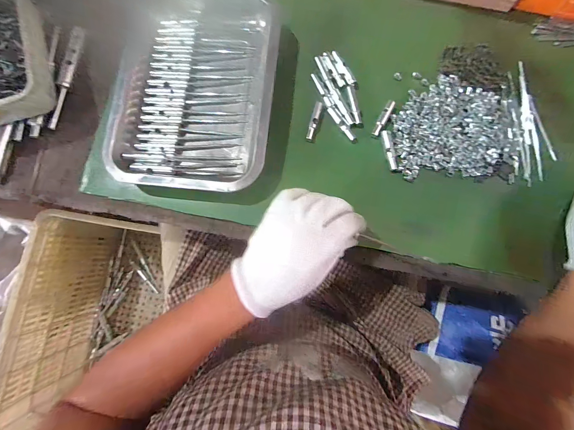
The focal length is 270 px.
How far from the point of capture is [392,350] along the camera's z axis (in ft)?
1.412

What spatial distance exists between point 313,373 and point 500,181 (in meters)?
0.322

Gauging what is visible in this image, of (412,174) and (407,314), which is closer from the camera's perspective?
(412,174)

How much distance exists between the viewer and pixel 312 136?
344 mm

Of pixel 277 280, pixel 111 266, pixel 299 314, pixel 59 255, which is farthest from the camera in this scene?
pixel 111 266

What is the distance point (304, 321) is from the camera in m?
0.402

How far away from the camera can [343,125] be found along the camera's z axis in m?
0.341

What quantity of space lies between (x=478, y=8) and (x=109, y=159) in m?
0.509

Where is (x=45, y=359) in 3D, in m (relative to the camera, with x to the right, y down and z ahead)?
(-0.649, 0.389, 0.729)

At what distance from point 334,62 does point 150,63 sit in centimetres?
23.8

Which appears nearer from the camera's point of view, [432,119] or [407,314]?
[432,119]

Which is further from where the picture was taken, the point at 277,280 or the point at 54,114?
the point at 54,114

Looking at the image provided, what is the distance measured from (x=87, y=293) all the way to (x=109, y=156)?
740 mm

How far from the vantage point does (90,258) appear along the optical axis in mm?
820

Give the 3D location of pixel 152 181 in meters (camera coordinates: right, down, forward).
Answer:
(-0.150, -0.037, 0.303)

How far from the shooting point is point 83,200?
34.5 cm

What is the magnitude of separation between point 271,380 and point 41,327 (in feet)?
2.482

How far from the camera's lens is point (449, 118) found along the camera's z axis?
1.119 feet

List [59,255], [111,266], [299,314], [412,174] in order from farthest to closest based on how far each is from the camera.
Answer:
[111,266] → [59,255] → [299,314] → [412,174]

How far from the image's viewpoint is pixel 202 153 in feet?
1.108

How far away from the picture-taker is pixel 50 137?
1.154 ft

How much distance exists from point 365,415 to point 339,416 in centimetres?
2.8

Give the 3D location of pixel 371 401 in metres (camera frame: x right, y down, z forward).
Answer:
(0.078, 0.172, 0.249)
